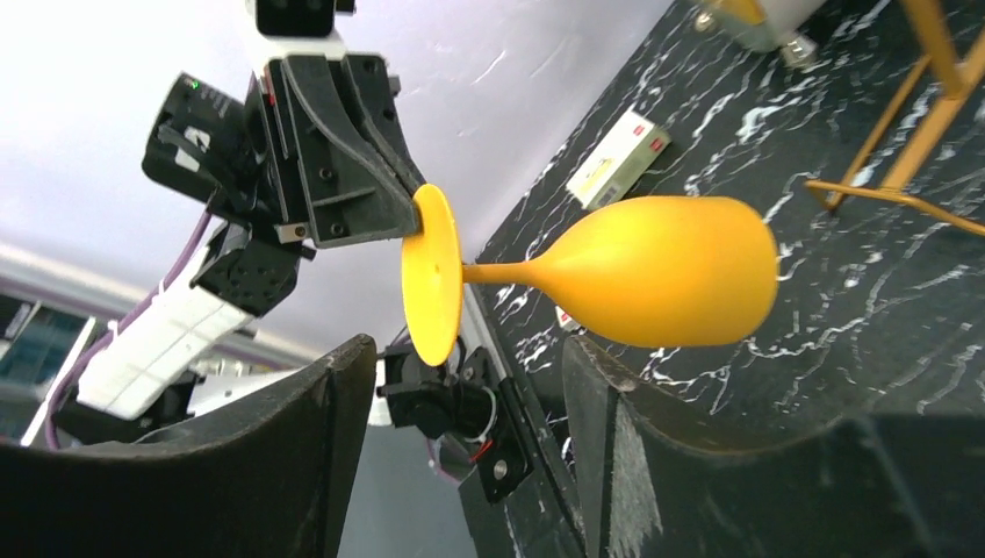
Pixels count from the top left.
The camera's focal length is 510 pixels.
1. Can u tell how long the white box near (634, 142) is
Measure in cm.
approx. 11.4 cm
